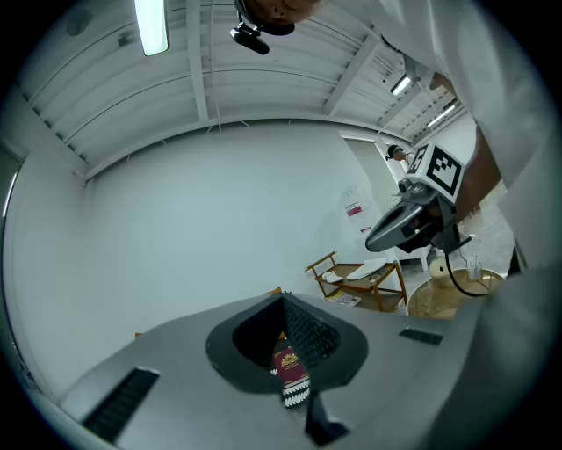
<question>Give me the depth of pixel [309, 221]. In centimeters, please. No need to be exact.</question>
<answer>~144 centimeters</answer>
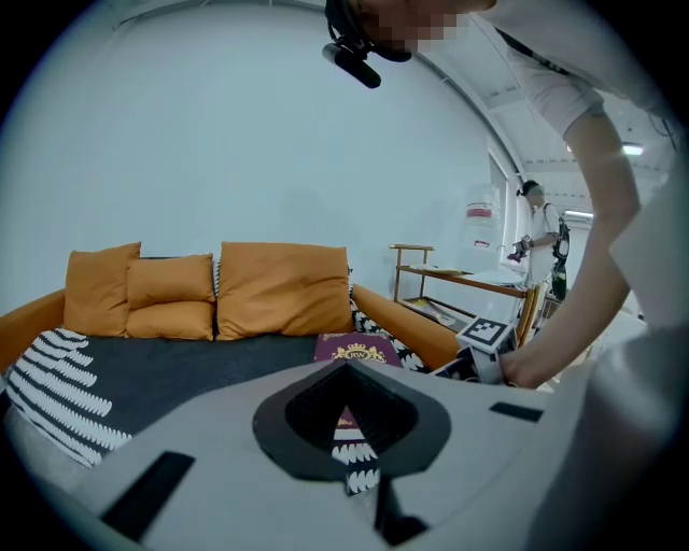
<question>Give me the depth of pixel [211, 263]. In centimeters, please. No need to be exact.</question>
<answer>~57 centimeters</answer>
